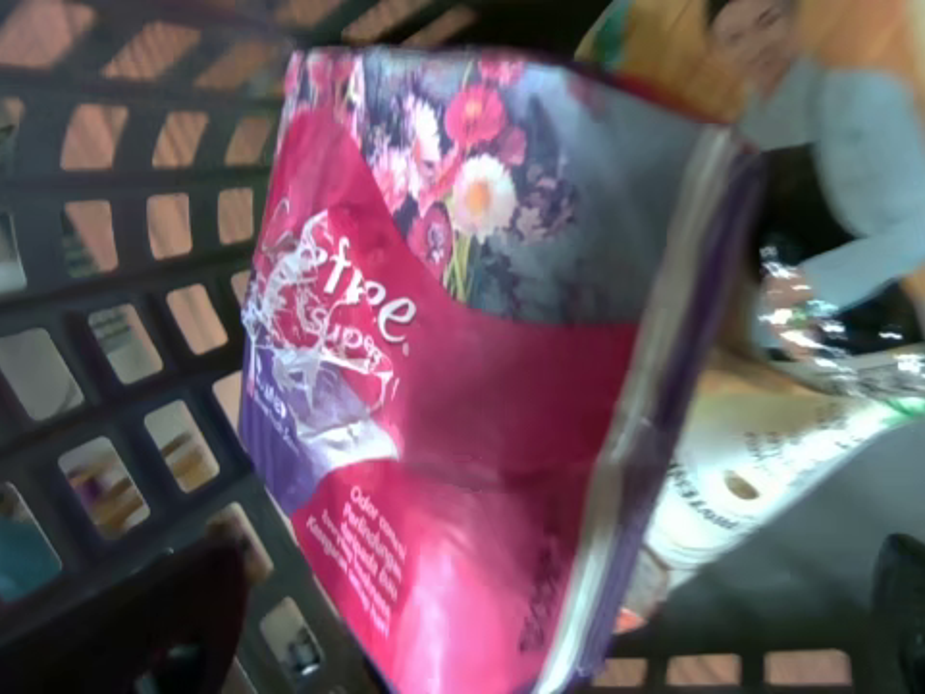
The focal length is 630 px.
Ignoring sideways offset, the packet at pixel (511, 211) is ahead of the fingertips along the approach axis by 1.0 inches.
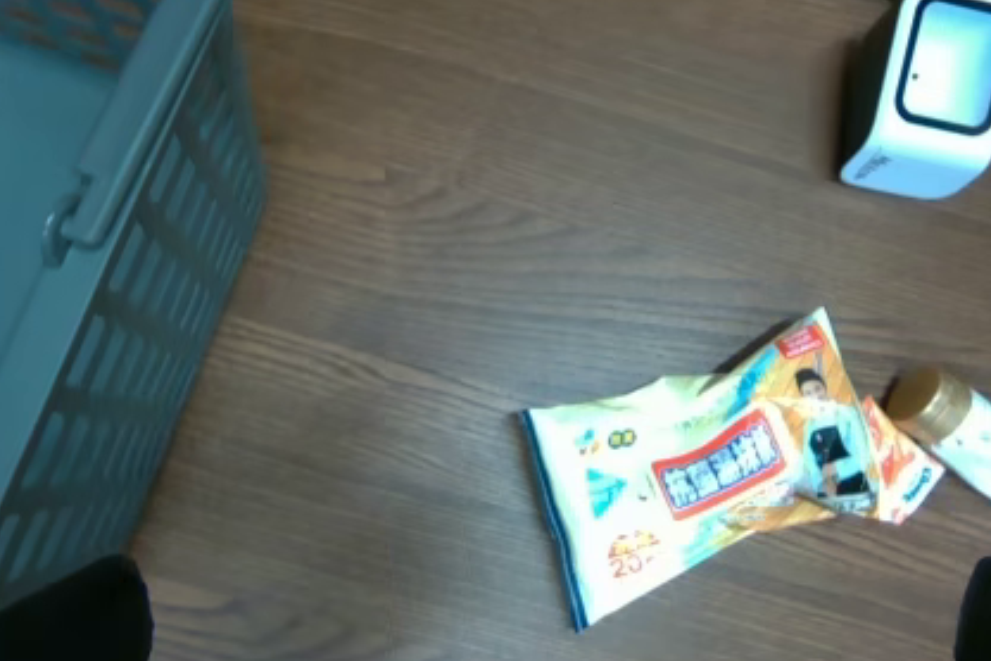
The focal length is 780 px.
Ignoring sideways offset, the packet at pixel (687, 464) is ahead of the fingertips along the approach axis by 12.6 inches.
